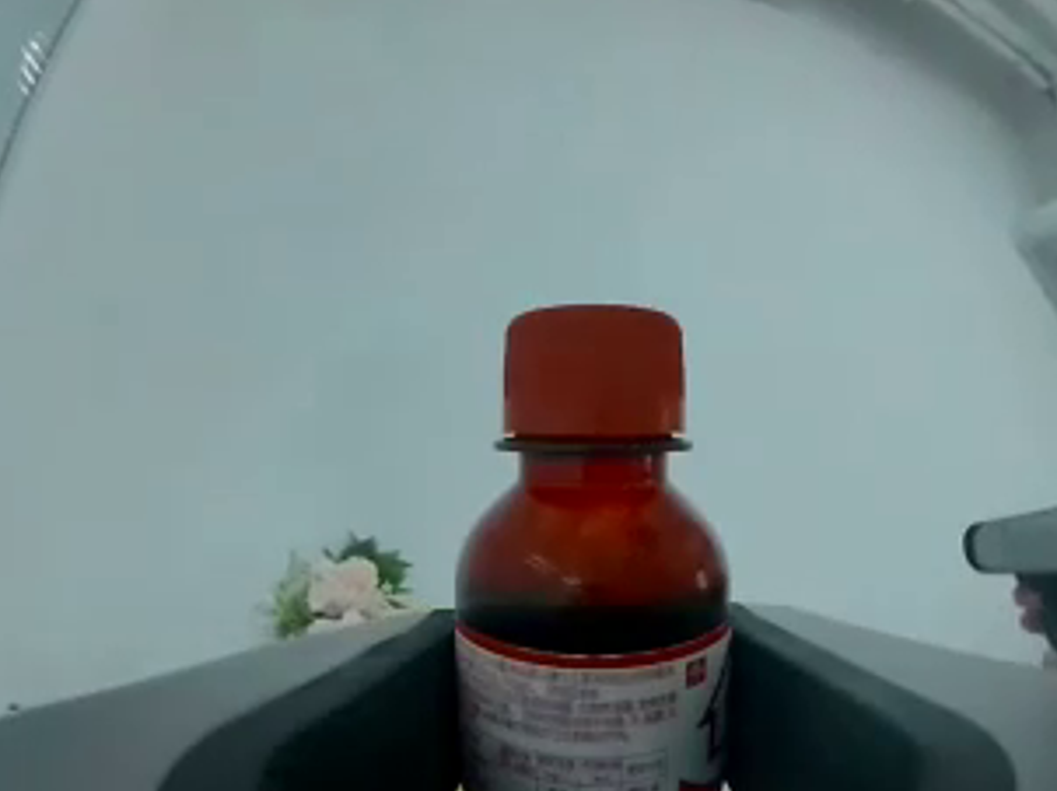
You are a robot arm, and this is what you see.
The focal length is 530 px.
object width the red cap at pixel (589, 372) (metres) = 0.034
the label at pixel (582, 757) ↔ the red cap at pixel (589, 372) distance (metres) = 0.070
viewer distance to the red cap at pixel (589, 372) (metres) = 0.096
